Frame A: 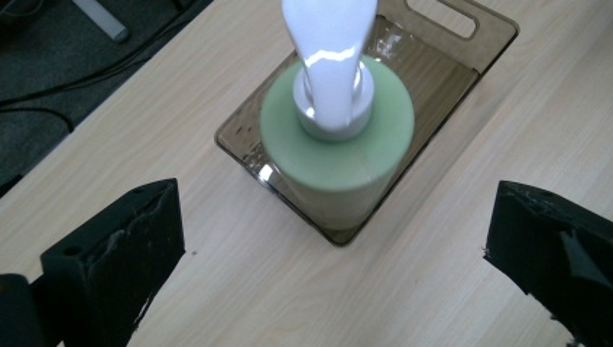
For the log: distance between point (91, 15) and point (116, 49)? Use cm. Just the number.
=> 17.1
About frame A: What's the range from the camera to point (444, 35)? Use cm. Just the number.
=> 34.5
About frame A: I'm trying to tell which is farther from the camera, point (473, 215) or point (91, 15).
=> point (91, 15)
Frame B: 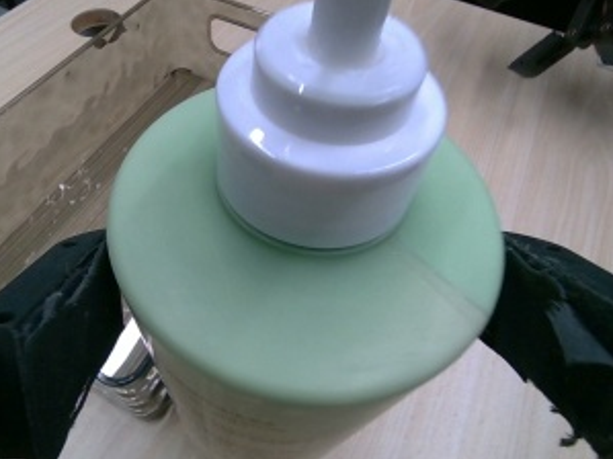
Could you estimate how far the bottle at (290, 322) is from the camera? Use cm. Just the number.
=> 6.6
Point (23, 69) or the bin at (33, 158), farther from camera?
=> point (23, 69)
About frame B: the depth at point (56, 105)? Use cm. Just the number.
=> 26.4
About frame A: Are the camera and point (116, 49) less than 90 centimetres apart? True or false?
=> False.
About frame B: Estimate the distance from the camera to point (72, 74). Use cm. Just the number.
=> 26.6
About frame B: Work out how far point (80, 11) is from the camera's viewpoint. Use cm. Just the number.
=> 41.7
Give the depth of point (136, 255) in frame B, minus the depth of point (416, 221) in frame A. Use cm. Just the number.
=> -25.1
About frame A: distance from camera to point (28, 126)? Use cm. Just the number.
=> 115.5
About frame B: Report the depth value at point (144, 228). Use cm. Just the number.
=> 7.2
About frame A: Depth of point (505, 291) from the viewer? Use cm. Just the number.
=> 29.4
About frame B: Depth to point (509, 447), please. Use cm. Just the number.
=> 24.7
